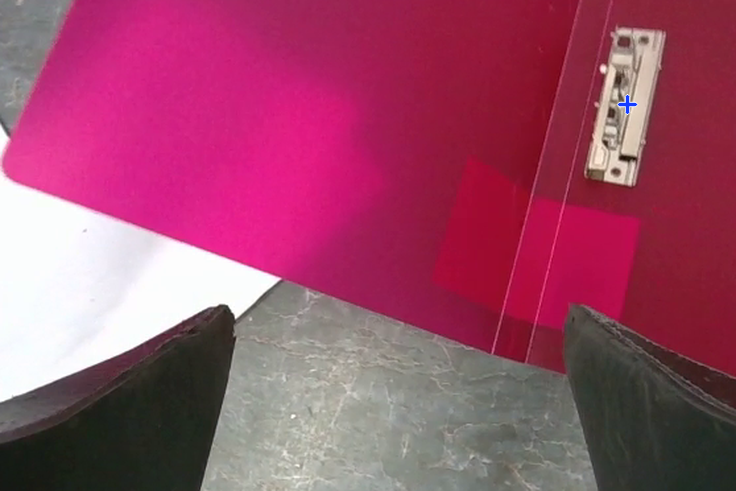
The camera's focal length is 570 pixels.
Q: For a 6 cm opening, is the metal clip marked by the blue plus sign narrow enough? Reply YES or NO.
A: YES.
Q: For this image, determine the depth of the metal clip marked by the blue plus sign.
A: 32.7 cm.
